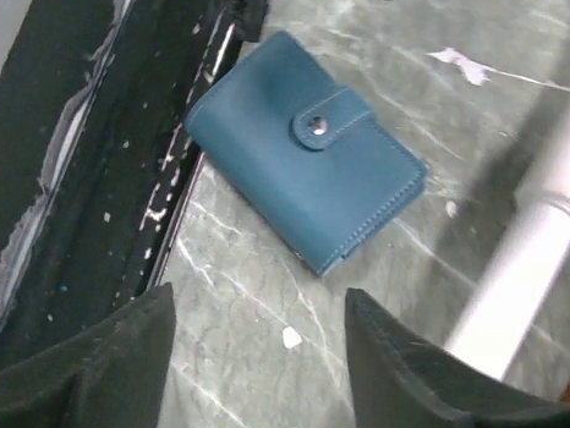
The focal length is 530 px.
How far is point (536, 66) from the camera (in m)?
0.293
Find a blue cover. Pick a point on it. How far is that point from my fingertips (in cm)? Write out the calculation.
Where the fingertips would meet: at (255, 302), depth: about 14.9 cm
Blue cover: at (290, 135), depth: about 26.0 cm
Ahead = object depth - fingertip depth = 26.0 - 14.9 = 11.1 cm
Right of the fingertips: about 1.3 cm
Down from the fingertips: about -6.8 cm
Total distance = sqrt(ahead^2 + right^2 + down^2) = sqrt(11.1^2 + 1.3^2 + (-6.8)^2) = 13.1 cm
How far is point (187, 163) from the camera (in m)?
0.287
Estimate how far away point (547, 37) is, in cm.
29.6
